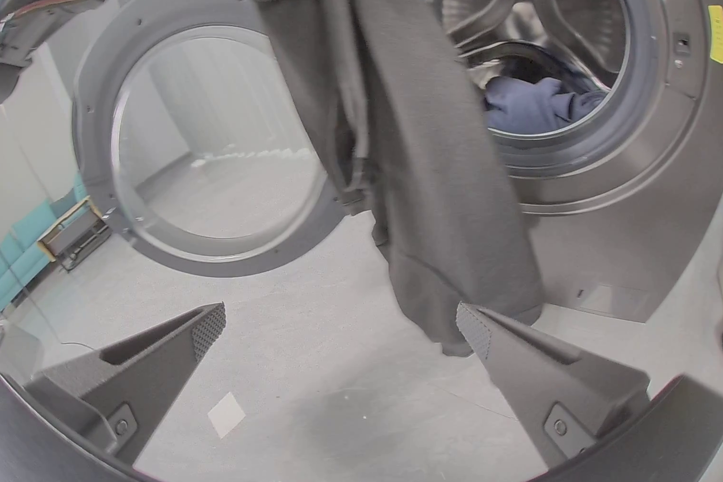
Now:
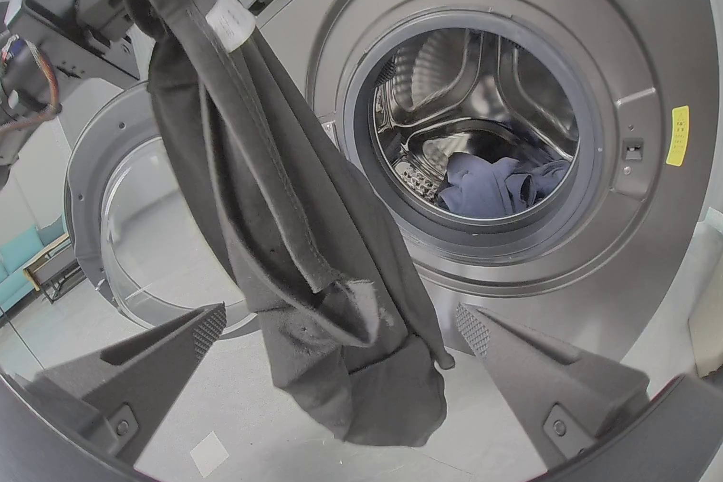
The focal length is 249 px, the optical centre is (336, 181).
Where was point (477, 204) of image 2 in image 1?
[524, 121]
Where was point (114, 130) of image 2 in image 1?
[130, 29]
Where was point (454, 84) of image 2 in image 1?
[488, 9]
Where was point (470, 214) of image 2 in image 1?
[516, 130]
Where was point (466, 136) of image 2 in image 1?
[501, 64]
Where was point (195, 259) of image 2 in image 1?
[218, 178]
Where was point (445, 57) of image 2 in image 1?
out of view
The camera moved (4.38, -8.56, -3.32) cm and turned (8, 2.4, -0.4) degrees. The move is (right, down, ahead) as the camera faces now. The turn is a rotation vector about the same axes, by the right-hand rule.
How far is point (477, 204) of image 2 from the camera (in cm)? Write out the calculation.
Match in image 1: (524, 121)
Lens distortion: too large to triangulate
Depth ≈ 40.0 cm
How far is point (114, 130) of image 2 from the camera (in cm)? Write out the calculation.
Match in image 1: (130, 29)
Lens distortion: too large to triangulate
Depth ≈ 26.9 cm
